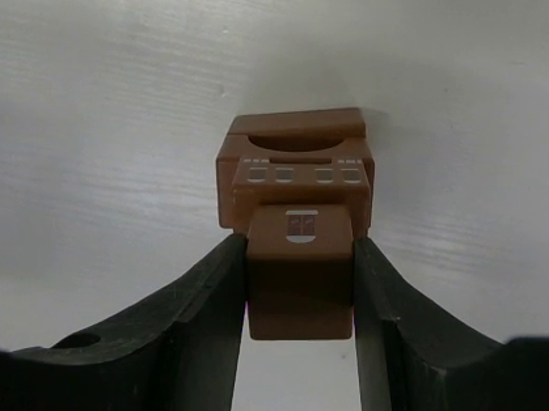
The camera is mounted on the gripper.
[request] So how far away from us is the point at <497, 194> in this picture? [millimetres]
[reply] About 254 millimetres.
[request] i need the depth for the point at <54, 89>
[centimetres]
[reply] About 24.6 centimetres.
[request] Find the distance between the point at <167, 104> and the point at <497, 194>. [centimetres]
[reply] About 17.0 centimetres.
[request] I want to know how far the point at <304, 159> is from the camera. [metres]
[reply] About 0.185 metres.
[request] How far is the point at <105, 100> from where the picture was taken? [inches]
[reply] About 9.7 inches.
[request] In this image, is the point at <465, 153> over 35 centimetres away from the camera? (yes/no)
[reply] No.
